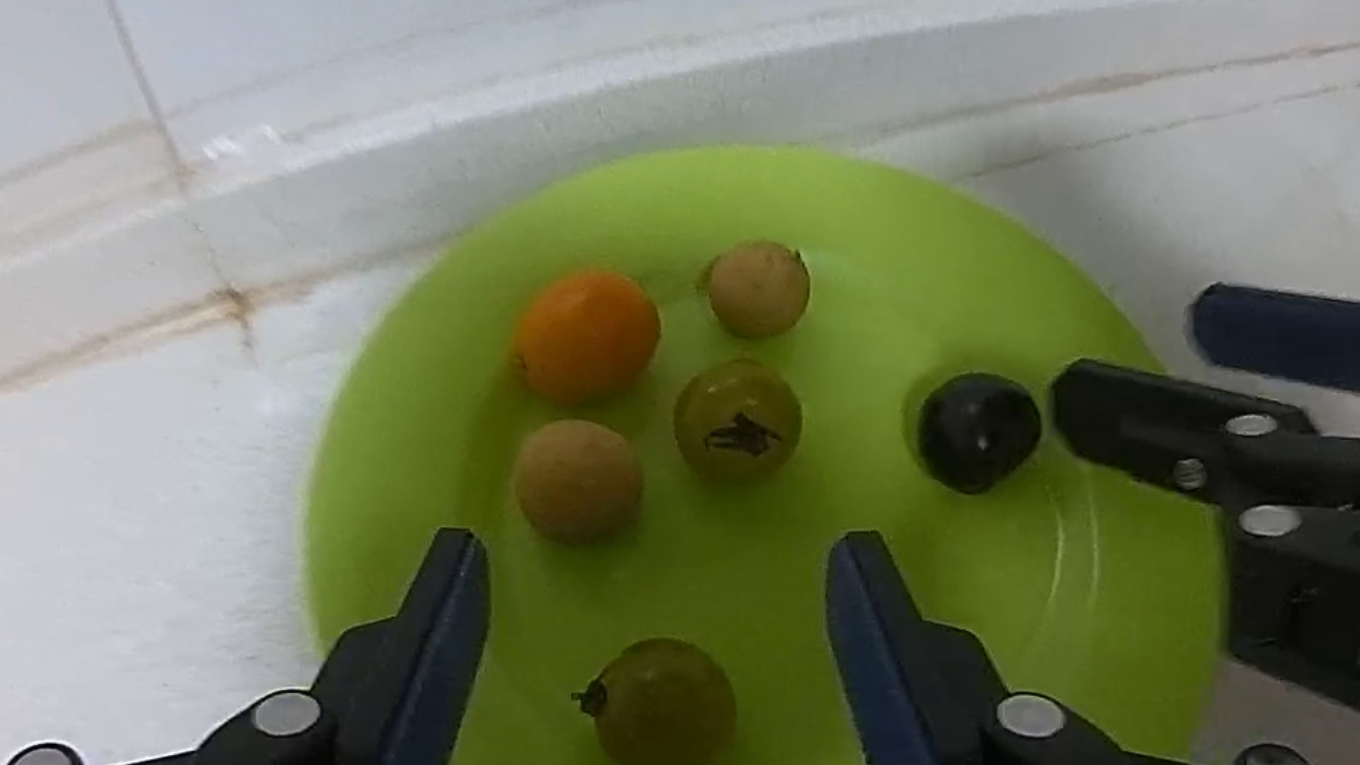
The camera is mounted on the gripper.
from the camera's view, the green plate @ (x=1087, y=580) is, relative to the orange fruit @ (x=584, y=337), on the right.
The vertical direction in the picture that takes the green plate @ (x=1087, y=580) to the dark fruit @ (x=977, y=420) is up.
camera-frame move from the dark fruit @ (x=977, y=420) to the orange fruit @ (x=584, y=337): 91 millimeters to the left, 19 millimeters up and 13 millimeters forward
